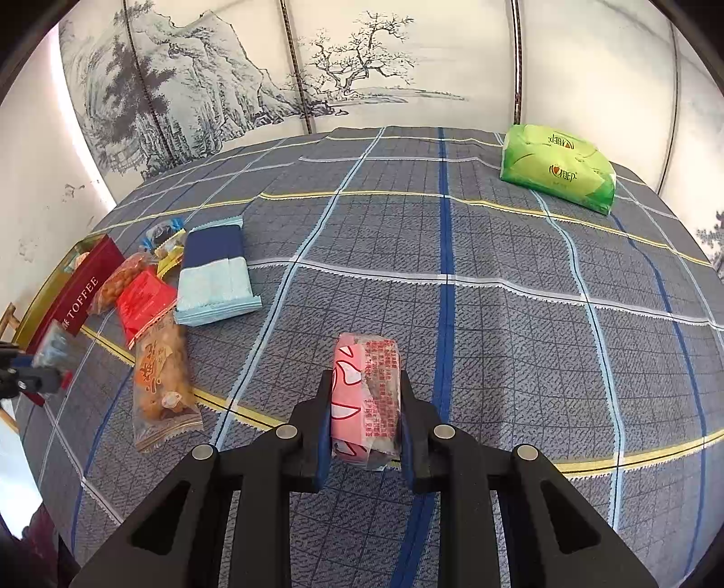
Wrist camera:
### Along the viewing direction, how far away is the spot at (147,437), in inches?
Measured from the camera, the spot at (147,437) is 4.3in away.

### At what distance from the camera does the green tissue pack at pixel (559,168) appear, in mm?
The distance between the lens and the green tissue pack at pixel (559,168) is 204mm.

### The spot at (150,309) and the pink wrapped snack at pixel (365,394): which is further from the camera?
As for the spot at (150,309) and the pink wrapped snack at pixel (365,394), the farther away is the spot at (150,309).

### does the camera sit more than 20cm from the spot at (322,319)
nope

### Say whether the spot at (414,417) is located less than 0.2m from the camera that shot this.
yep

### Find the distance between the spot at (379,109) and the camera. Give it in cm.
Measured from the camera, the spot at (379,109) is 51.4cm away.

